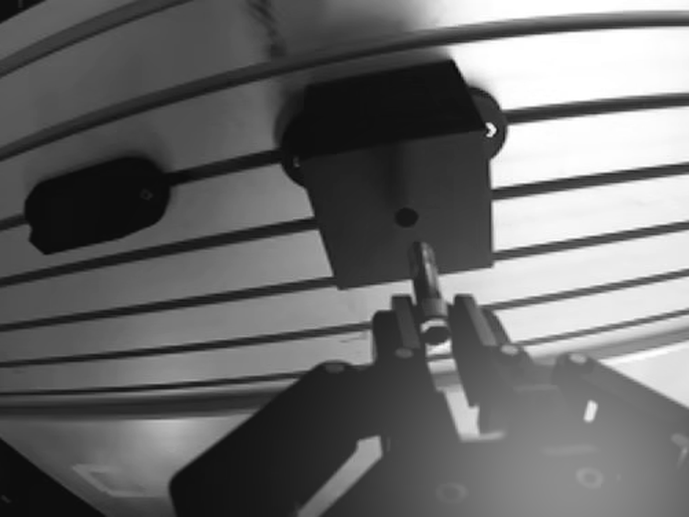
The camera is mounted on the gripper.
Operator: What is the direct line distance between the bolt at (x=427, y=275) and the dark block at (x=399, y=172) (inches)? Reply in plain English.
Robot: I get 1.7 inches.
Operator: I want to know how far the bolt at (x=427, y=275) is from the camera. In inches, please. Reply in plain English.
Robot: Depth: 7.4 inches.
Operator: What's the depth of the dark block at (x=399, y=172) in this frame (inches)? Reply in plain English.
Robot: Looks like 8.0 inches.
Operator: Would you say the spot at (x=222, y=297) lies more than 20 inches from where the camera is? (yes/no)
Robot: No
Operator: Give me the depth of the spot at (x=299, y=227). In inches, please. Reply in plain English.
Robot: That's 12.5 inches.
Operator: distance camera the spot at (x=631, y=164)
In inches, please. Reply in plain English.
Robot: Roughly 11.0 inches.
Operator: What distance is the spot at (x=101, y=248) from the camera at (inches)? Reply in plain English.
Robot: It's roughly 12.9 inches from the lens.
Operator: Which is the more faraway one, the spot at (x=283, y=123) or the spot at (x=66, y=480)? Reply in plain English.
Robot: Probably the spot at (x=66, y=480).
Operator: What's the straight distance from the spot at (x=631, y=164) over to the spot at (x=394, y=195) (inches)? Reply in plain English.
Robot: roughly 6.6 inches
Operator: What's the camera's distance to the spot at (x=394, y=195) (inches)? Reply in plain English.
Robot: It's roughly 8.4 inches from the lens.
